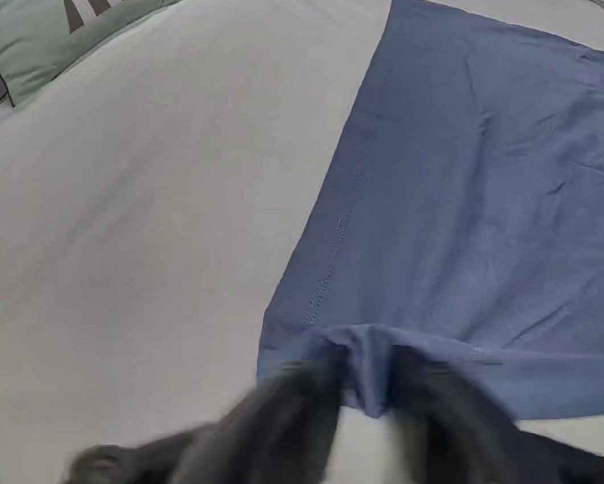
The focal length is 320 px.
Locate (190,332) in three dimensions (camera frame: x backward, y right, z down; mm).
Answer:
(-136, -49, 39)

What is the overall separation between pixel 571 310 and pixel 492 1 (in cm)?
58.2

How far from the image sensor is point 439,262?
0.500 feet

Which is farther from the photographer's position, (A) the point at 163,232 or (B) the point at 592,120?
(B) the point at 592,120

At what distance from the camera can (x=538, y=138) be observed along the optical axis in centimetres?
18.0

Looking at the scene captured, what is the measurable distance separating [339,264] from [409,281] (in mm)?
35

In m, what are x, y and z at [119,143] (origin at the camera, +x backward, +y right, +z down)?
(-0.220, -0.144, -0.070)

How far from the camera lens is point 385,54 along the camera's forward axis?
257 mm

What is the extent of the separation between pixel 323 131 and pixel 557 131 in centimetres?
18.9

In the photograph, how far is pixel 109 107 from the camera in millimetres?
259

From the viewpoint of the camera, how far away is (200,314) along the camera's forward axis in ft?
0.459

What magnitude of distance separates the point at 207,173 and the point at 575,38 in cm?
56.3

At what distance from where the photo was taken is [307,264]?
14.9cm

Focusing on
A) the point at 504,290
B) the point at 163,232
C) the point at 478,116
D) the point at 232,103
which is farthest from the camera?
the point at 232,103

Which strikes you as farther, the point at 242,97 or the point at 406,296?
the point at 242,97

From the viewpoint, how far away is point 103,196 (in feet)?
0.619

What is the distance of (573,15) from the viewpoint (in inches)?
15.98

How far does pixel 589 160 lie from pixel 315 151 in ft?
0.670

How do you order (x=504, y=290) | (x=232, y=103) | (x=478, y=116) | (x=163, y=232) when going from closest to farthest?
(x=504, y=290), (x=163, y=232), (x=478, y=116), (x=232, y=103)

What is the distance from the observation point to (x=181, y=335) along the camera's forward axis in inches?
5.32

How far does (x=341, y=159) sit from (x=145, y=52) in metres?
0.324

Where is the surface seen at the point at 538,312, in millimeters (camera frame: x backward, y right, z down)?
(-130, 116, 39)
